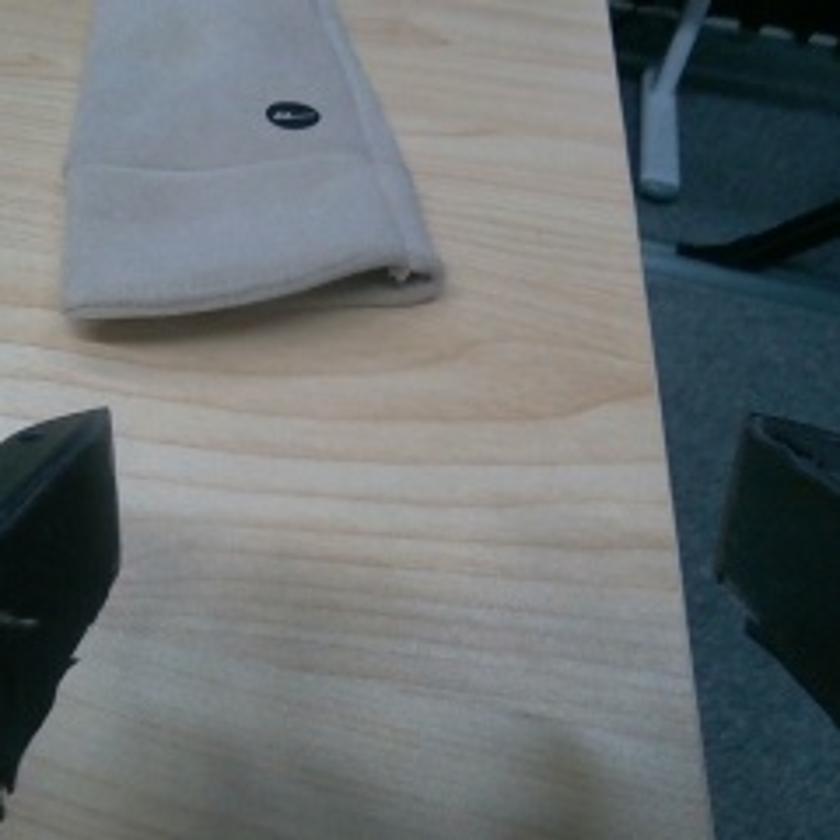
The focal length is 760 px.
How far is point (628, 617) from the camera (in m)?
0.13
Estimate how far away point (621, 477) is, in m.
0.15
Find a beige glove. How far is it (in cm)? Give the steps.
Location: (243, 201)
Opposite edges: (71, 159), (400, 159)
Span in pixels = 400 - 71 = 329 px
True span ≈ 8.4 cm
Distance = focal length * true span / span in pixels = 760 * 8.4 / 329 = 19.4 cm
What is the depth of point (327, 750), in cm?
11.2
